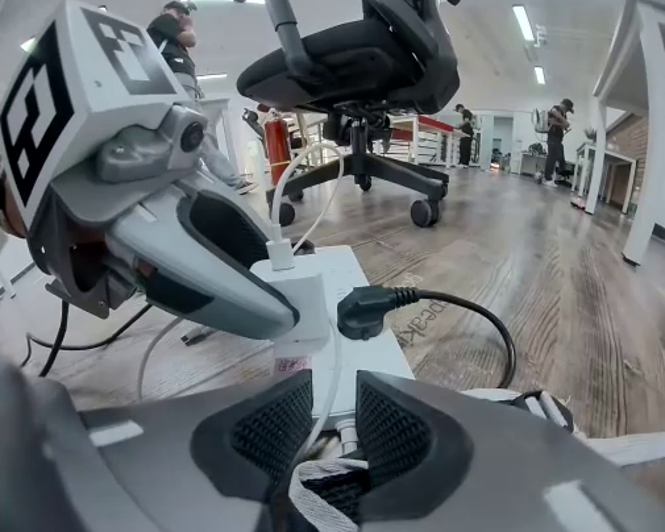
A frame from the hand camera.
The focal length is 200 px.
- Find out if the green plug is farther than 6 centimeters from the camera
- I can't answer that: there isn't a green plug in the photo.
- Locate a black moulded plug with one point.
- x=365, y=311
